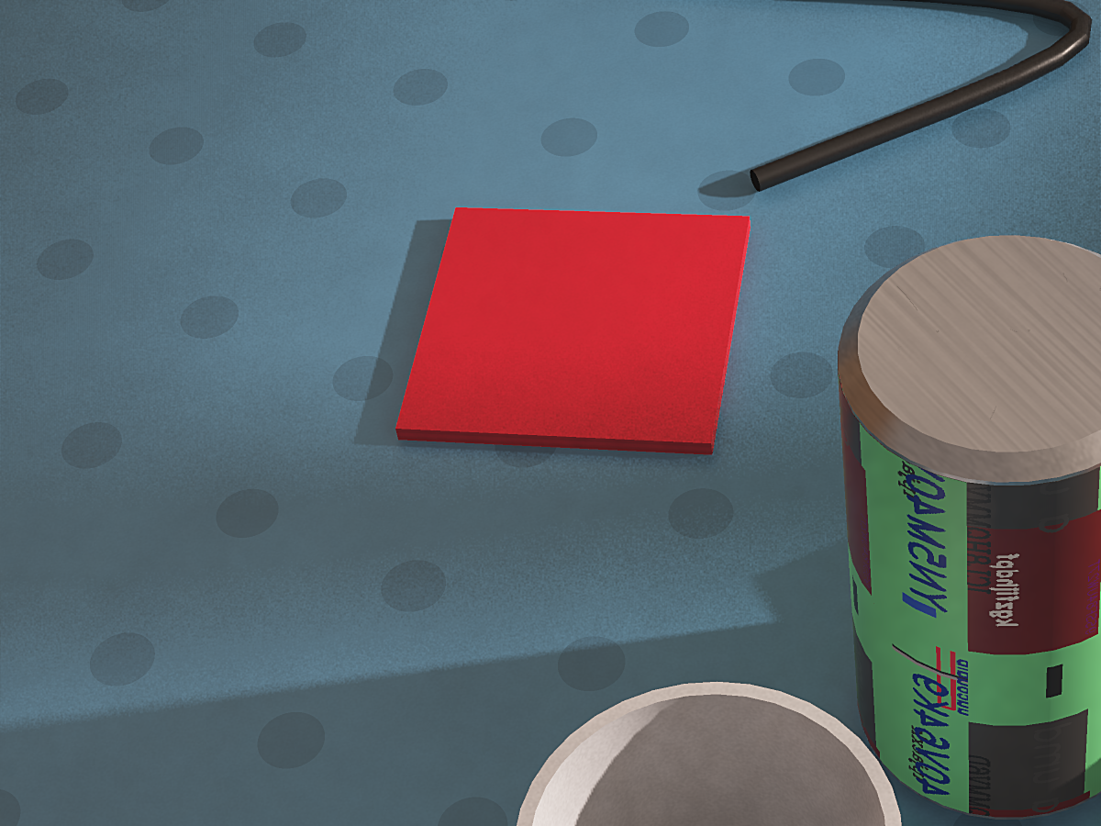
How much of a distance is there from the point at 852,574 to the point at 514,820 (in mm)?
101

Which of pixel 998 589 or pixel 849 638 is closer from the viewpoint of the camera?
pixel 998 589

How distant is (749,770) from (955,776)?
65 millimetres

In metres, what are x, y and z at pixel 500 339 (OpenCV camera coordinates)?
(-0.013, -0.019, 0.701)

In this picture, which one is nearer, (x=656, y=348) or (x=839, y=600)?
(x=839, y=600)

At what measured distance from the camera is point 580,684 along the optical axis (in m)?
0.628

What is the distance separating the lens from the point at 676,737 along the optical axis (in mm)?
529

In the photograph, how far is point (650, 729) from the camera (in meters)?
0.525

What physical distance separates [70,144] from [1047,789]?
14.11 inches

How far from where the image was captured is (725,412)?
2.230 feet

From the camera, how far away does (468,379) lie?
2.271 ft

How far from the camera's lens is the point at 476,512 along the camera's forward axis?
0.667m

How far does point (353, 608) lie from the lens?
65.1 centimetres

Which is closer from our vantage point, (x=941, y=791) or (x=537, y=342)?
(x=941, y=791)

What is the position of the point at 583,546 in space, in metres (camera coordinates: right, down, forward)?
(0.008, 0.033, 0.656)

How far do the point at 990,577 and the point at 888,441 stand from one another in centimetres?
3.6

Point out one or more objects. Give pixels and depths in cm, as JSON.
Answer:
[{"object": "can", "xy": [978, 522], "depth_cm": 51.1}]

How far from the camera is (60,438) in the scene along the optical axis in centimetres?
70.2
